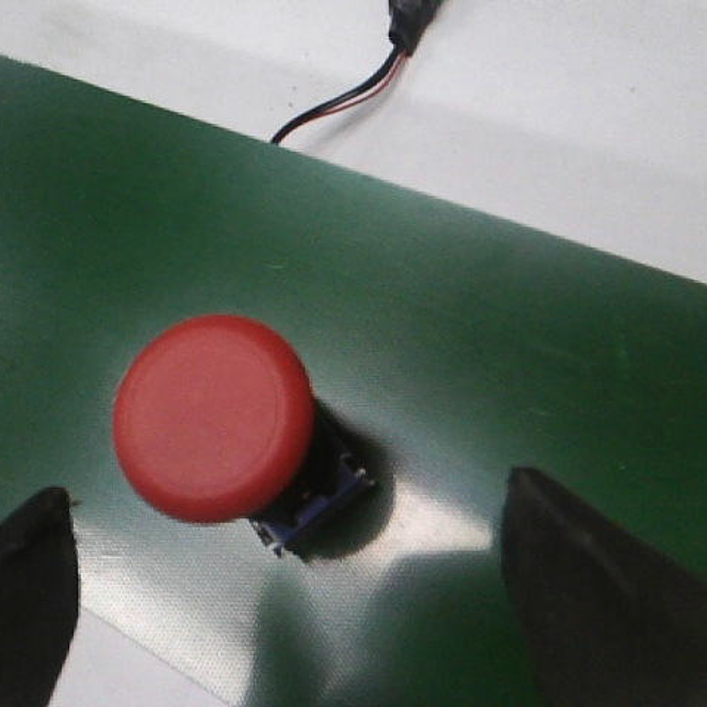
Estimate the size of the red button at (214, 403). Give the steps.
Physical size ≈ 3.5 cm
Edge pixels: (214, 315), (214, 520)
Apparent size = 520 - 315 = 205 px
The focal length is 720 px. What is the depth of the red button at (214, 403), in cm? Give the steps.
Distance from the camera = focal length · physical size / apparent size = 720 · 3.5 / 205 = 12.3 cm
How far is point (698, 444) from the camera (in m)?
0.18
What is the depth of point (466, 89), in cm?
30.4
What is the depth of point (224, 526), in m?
0.20
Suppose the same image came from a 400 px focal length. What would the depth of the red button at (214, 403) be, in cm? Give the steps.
Distance from the camera = focal length · physical size / apparent size = 400 · 3.5 / 205 = 6.8 cm
